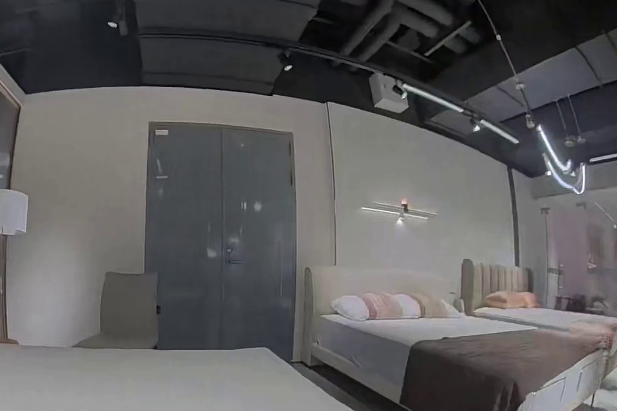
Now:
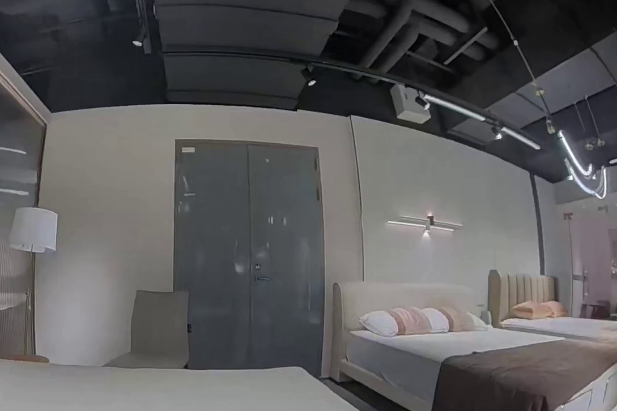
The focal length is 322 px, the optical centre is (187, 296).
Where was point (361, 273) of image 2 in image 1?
[333, 258]
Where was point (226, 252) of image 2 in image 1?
[198, 235]
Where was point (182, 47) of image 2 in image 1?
[158, 30]
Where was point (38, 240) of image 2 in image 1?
[9, 223]
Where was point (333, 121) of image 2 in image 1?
[309, 107]
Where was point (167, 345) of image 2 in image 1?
[136, 326]
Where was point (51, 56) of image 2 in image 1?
[28, 37]
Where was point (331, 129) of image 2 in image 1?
[307, 115]
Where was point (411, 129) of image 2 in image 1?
[388, 118]
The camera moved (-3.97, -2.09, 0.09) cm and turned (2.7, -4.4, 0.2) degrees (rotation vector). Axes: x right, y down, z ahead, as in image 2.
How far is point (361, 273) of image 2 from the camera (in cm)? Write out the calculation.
Same point in image 1: (333, 258)
Lens distortion: too large to triangulate
Depth ≈ 293.4 cm
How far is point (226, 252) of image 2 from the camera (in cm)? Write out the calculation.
Same point in image 1: (198, 235)
Lens distortion: small
Corrected for the turn = (198, 235) rotated by (-2.7, 4.4, -0.2) degrees = (223, 250)
Parallax in x = 223 - 226 = -3 px, too small to triangulate
Depth ≈ 294.2 cm
